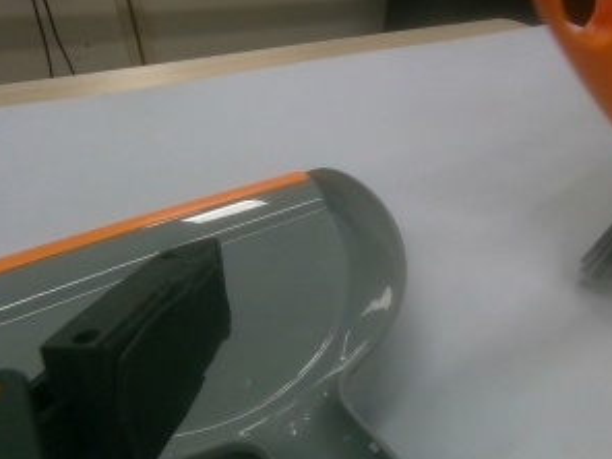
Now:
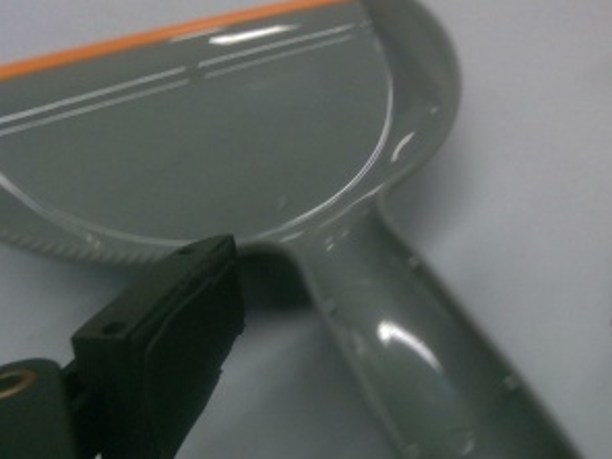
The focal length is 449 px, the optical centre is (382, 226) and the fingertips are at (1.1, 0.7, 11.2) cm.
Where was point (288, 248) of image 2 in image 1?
[254, 438]
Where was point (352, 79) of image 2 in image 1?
[313, 253]
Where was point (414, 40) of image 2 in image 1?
[364, 215]
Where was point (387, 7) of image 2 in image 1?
[337, 186]
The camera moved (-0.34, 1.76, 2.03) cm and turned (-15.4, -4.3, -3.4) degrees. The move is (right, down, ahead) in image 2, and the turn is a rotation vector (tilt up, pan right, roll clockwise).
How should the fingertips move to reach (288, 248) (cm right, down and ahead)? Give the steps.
Same point in image 1: (254, 438)
Lens distortion: small
Without the rotation = (254, 438) rotated by (15.4, 4.3, 3.4) degrees = (291, 296)
Parallax in y = 296 - 248 = 48 px
Pixels from centre = 296 - 226 = 70 px
Depth = (focal length * move down - pixels from centre * move ahead) / parallax = (449 * 1.76 - 70 * 2.03) / 48 = (790.24 - 142.1) / 48 = 648.14 / 48 = 13.5 cm
Right of the camera = (x - centre x) * depth / focal length = (288 - 382) * 13.5 / 449 = -2.8 cm
Down from the camera = (y - centre y) * depth / focal length = (248 - 226) * 13.5 / 449 = 0.7 cm
Offset = (right, down, depth) - fingertips = (-2.8, 0.7, 13.5) - (1.1, 0.7, 11.2) = (-3.9, 0.0, 2.3) cm
Between the fingers? no
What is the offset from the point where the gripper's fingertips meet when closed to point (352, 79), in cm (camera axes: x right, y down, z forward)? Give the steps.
Same point in image 1: (313, 253)
Lens distortion: small
Without the rotation = (313, 253) rotated by (15.4, 4.3, 3.4) degrees = (348, 128)
Parallax in y = 128 - 79 = 49 px
Pixels from centre = 128 - 226 = -98 px
Depth = (focal length * move down - pixels from centre * move ahead) / parallax = (449 * 1.76 - (-98) * 2.03) / 49 = (790.24 - (-198.94)) / 49 = 989.18 / 49 = 20.2 cm
Right of the camera = (x - centre x) * depth / focal length = (352 - 382) * 20.2 / 449 = -1.3 cm
Down from the camera = (y - centre y) * depth / focal length = (79 - 226) * 20.2 / 449 = -6.6 cm
Offset = (right, down, depth) - fingertips = (-1.3, -6.6, 20.2) - (1.1, 0.7, 11.2) = (-2.4, -7.3, 9.0) cm
Between the fingers? no
